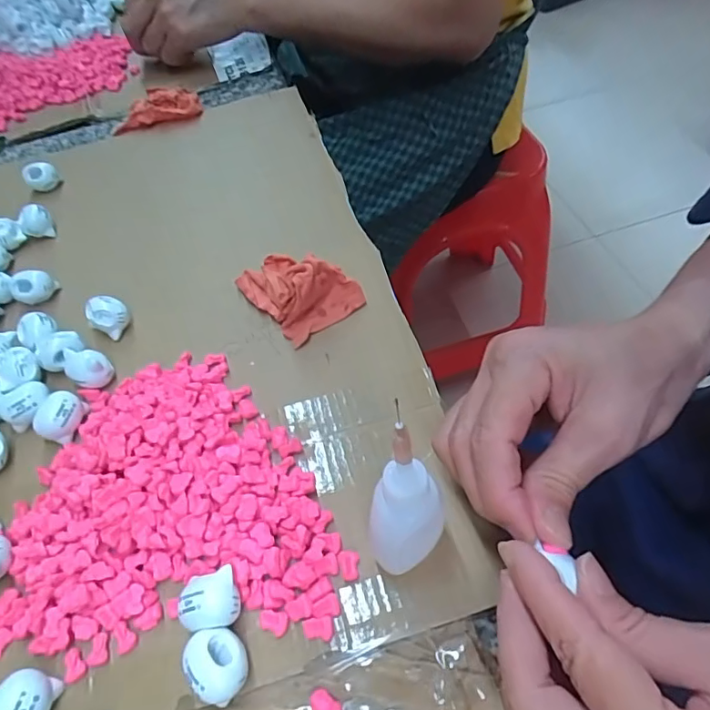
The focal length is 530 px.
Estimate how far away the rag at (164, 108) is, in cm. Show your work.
Opposite edges: (115, 129), (203, 111)
True span ≈ 8.0 cm
Apparent span = √((203 - 115)² + (129 - 111)²) = 90 px
Depth = focal length · true span / apparent span = 530 · 8.0 / 90 = 47.1 cm
